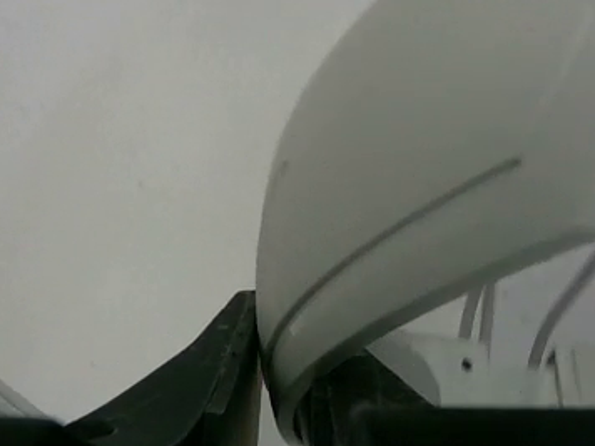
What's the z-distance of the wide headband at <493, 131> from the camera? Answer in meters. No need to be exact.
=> Close to 0.08 meters.
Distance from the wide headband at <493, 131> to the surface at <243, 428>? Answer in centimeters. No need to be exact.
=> Close to 6 centimeters.
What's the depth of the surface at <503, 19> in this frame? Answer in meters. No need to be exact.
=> Roughly 0.09 meters.
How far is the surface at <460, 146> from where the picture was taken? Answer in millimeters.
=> Looks like 87 millimeters.
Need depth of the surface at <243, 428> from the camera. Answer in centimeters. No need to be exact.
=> About 11 centimeters from the camera.
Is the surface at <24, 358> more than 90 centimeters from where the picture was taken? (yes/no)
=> No
